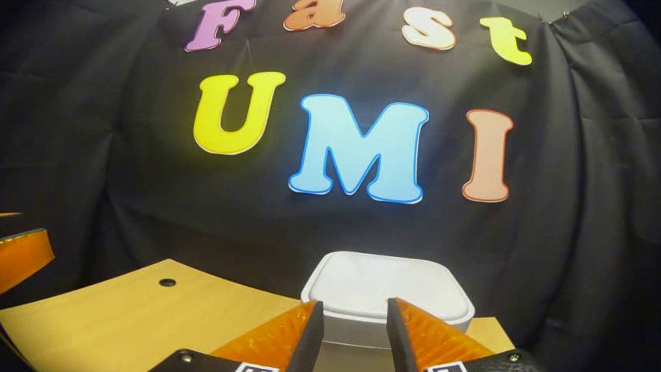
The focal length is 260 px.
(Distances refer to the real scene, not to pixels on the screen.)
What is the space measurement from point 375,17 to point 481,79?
405 millimetres

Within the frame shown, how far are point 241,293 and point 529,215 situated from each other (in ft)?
2.983

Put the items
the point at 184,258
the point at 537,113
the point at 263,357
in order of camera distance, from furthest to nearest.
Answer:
1. the point at 184,258
2. the point at 537,113
3. the point at 263,357

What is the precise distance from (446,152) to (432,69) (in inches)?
11.07

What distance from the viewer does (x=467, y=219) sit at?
0.622 m

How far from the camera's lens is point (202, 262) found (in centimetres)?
76.7

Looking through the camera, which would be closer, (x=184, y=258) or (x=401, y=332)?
(x=401, y=332)

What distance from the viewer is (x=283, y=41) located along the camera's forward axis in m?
0.702

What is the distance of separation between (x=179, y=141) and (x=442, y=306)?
89.6cm

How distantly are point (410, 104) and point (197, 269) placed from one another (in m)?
0.910

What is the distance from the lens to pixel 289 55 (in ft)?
2.290

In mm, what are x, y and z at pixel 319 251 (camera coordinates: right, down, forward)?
(-33, 204, 687)

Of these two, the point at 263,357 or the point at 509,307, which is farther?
the point at 509,307

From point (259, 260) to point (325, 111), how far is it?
20.76 inches

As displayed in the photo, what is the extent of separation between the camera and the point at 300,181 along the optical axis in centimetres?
68.6

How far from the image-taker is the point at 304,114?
685mm

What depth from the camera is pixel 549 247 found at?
552mm

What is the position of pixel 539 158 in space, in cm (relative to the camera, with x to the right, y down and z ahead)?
(62.0, -10.2, 57.1)

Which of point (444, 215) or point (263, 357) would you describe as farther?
point (444, 215)

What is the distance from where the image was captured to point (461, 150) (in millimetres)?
617

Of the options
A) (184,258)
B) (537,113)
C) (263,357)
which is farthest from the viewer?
(184,258)

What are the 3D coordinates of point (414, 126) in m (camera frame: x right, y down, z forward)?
(0.215, -0.178, 0.622)

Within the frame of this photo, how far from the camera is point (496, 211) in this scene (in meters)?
0.610
